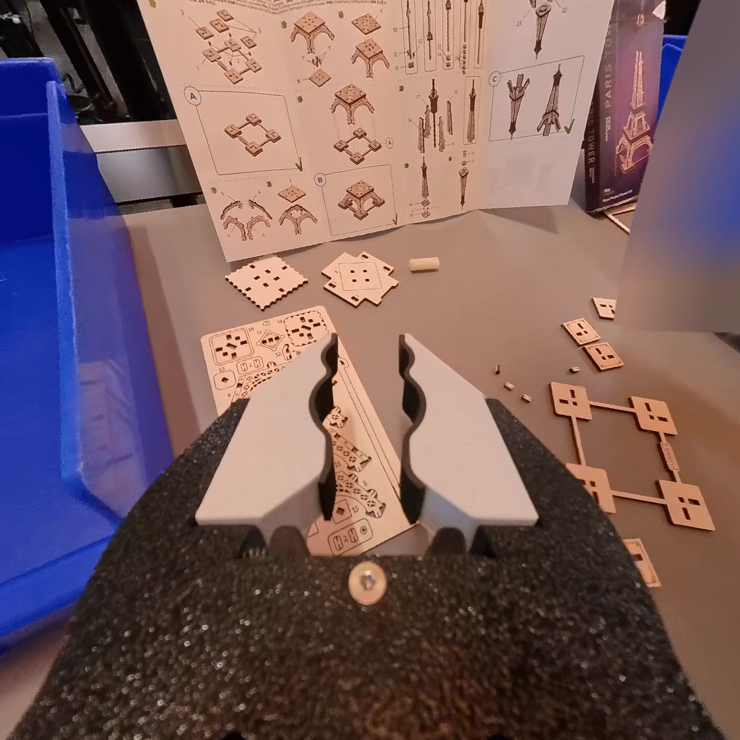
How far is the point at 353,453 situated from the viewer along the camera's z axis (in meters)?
0.185

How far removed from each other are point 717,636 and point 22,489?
14.28 inches

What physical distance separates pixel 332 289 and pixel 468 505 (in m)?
0.214

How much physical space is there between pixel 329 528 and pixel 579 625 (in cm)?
13.7

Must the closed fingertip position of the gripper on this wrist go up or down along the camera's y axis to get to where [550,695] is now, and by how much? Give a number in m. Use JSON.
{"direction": "down", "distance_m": 0.056}

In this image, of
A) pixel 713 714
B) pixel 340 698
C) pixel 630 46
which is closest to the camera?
pixel 340 698

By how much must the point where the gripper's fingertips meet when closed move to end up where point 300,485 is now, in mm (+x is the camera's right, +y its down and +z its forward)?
(-16, 40, -84)

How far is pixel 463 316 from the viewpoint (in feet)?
0.835

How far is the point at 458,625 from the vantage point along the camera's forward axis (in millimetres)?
45

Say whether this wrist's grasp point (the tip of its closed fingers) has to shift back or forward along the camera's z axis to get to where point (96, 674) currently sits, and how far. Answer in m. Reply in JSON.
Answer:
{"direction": "back", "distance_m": 0.109}

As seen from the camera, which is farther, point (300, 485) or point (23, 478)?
point (23, 478)

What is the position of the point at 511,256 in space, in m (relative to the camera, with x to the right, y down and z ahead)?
(0.137, -0.109, 0.300)

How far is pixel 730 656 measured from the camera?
153 mm

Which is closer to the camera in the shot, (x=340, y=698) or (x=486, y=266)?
(x=340, y=698)

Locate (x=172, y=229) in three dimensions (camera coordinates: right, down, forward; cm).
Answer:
(-17.4, -12.4, 27.4)

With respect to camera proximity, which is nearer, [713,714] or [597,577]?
[597,577]

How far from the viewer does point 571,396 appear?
22.2 centimetres

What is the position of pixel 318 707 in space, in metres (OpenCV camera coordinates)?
(-0.006, 0.042, 0.038)

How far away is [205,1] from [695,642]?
458 millimetres

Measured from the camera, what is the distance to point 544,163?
0.292 metres

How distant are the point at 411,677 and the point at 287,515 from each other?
35 millimetres

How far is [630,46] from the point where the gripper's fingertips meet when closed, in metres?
0.417

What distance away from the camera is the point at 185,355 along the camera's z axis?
211 mm

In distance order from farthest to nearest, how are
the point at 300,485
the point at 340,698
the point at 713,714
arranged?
the point at 713,714 > the point at 300,485 > the point at 340,698

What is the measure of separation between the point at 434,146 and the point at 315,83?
111mm

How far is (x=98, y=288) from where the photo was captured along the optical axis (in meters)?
0.136

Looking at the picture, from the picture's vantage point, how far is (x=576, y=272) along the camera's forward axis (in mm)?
296
